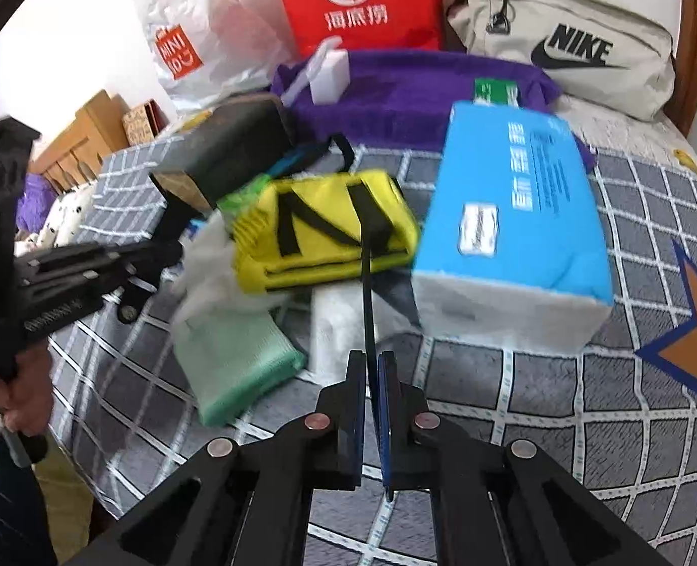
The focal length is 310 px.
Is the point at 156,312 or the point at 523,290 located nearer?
the point at 523,290

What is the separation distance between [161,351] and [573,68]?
0.530 metres

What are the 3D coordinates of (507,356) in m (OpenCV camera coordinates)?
(0.080, 0.038, 0.139)

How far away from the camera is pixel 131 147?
1.291 ft

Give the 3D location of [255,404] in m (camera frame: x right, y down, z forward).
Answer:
(-0.052, 0.067, 0.158)

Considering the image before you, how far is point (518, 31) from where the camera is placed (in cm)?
25.2

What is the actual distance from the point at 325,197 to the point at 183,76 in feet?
1.447

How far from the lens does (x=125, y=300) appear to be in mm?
168

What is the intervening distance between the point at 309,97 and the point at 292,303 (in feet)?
0.972

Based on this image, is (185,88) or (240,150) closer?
(240,150)

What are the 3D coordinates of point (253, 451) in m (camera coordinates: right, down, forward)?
(-0.025, 0.043, 0.069)

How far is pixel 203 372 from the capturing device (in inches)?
6.29

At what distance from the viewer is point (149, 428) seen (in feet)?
0.523

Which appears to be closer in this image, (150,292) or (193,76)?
(150,292)

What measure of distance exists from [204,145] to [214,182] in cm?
3.4

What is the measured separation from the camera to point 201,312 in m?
0.175

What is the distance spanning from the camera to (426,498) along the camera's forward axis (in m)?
0.114

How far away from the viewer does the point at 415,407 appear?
0.278ft

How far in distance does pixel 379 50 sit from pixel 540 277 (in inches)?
16.43

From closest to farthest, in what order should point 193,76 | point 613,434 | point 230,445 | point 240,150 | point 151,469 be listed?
1. point 230,445
2. point 613,434
3. point 151,469
4. point 240,150
5. point 193,76

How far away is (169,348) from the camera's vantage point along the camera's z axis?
0.625 feet

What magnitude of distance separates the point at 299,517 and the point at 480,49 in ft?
1.575

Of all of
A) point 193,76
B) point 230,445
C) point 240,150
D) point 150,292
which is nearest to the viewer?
point 230,445
